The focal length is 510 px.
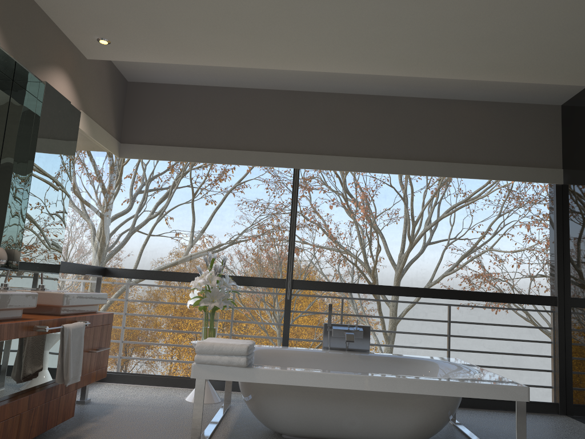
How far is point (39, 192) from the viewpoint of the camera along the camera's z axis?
3584 mm

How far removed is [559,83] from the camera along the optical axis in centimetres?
415

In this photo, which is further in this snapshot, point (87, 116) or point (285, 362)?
point (87, 116)

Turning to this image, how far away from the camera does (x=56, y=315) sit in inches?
128

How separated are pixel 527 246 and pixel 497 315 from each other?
1.10m

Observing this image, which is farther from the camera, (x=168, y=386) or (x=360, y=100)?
(x=360, y=100)

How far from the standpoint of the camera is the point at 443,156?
5.06m

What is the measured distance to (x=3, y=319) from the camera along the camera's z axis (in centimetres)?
266

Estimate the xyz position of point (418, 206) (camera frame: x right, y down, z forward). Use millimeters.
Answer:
(1722, -114, 6925)

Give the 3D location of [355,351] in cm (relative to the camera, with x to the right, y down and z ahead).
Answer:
(53, 116, 428)

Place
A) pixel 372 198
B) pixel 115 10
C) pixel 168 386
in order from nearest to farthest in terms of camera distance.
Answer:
pixel 115 10 → pixel 168 386 → pixel 372 198

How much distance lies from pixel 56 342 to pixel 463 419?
3.24 meters

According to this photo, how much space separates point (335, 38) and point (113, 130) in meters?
2.46

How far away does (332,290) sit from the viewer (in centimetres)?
490

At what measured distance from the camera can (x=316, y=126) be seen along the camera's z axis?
5133mm

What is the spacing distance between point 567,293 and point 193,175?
198 inches

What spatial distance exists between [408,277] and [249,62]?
12.2ft

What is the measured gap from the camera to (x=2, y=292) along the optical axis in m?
2.56

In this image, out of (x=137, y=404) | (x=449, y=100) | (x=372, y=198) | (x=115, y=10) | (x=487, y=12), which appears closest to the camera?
(x=487, y=12)

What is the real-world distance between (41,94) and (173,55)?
1.06m

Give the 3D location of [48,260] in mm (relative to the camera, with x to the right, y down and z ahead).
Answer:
(-1814, 345, 3762)

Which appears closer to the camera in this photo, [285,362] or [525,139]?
[285,362]

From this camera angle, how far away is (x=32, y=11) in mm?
3411
